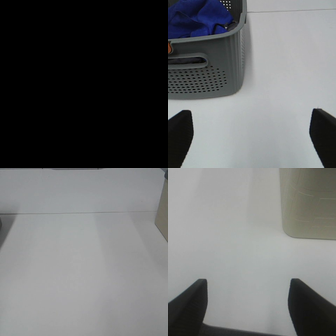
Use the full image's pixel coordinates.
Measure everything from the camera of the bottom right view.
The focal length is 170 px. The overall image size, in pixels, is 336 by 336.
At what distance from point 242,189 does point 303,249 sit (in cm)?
24.4

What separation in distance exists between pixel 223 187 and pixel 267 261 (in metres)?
0.263

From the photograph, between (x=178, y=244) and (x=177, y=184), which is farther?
(x=177, y=184)

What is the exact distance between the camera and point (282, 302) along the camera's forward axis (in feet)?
1.085

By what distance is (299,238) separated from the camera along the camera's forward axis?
0.408m

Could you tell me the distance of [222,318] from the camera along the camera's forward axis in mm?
314

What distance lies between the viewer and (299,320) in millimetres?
103

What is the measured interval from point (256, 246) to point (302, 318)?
30.0cm

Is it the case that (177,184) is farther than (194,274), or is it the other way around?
(177,184)

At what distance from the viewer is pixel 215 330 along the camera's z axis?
30.4 centimetres

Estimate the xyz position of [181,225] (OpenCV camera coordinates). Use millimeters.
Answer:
(-169, -63, 419)

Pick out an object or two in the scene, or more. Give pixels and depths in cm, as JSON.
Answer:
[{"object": "beige basket", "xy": [319, 203], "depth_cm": 31.0}]

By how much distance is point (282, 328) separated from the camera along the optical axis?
30.8 centimetres

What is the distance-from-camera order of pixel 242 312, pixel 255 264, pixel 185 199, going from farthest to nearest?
pixel 185 199 → pixel 255 264 → pixel 242 312

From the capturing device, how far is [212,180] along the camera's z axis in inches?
20.14

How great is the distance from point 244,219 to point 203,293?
13.66 inches

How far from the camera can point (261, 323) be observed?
1.019 ft

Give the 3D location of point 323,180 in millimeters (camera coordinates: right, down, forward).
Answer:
(109, -110, 268)
